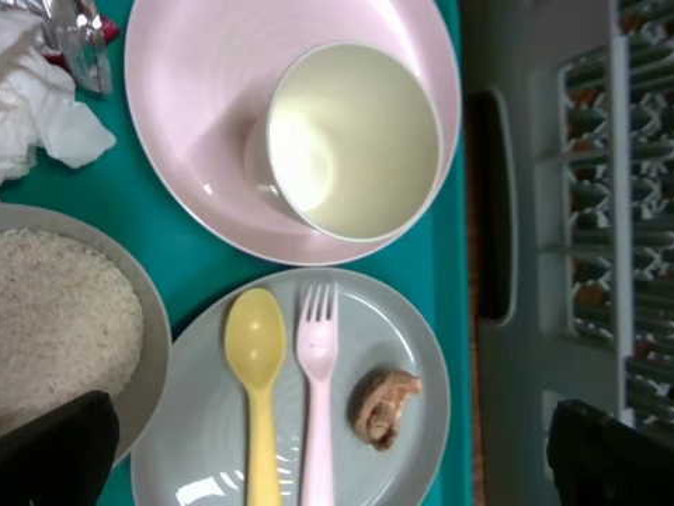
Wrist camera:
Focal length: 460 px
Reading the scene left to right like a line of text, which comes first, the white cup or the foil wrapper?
the foil wrapper

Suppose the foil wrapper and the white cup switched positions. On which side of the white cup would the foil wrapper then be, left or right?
right

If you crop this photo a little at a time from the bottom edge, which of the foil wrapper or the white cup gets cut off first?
the white cup

